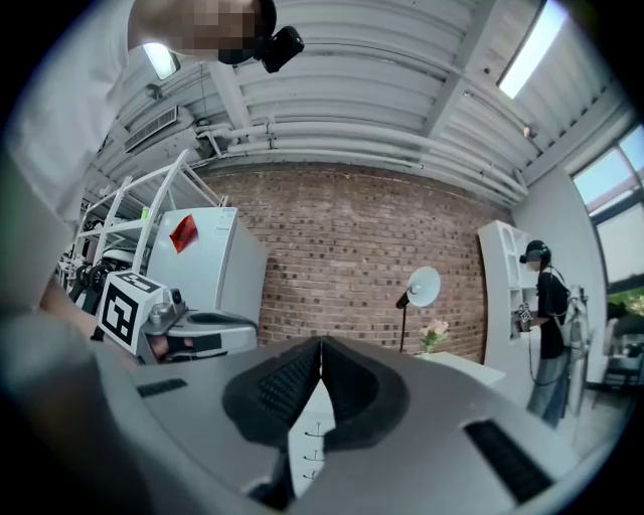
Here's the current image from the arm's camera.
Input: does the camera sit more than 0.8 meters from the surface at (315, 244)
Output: Yes
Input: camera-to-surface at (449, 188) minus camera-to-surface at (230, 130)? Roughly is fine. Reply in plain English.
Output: It's 0.3 meters deeper.
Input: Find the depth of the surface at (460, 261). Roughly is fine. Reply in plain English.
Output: It's 1.2 meters away.
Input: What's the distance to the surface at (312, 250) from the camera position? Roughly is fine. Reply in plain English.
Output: I'd say 1.2 meters.
